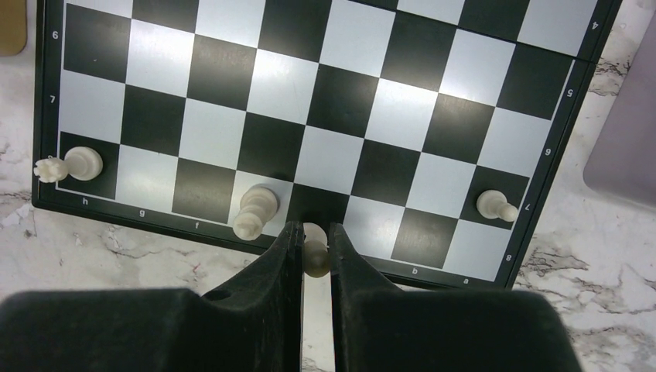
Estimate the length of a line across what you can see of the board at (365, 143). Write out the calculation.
Actual span ≈ 28.4 cm
Opposite edges: (35, 143), (563, 143)
Apparent span = 563 - 35 = 528 px
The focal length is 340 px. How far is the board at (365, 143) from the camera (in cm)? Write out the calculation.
Depth = focal length * actual span / apparent span = 340 * 28.4 / 528 = 18.3 cm
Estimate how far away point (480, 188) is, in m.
0.18
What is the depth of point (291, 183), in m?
0.18
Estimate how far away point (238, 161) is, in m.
0.18
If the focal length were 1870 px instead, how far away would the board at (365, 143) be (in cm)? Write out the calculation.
Depth = focal length * actual span / apparent span = 1870 * 28.4 / 528 = 100.6 cm
